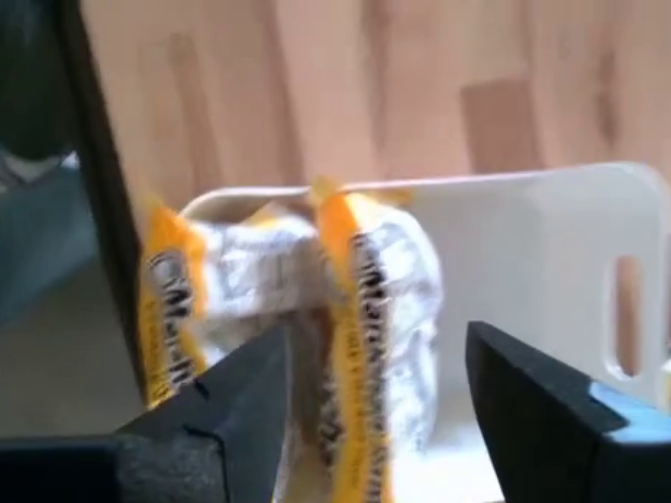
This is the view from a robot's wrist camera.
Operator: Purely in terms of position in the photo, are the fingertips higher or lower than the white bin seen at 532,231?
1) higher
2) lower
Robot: 2)
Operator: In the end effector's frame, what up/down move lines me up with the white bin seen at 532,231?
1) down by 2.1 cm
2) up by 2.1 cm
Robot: 1)
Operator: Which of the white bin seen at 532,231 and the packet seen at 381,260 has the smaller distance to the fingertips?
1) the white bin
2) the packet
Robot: 2)
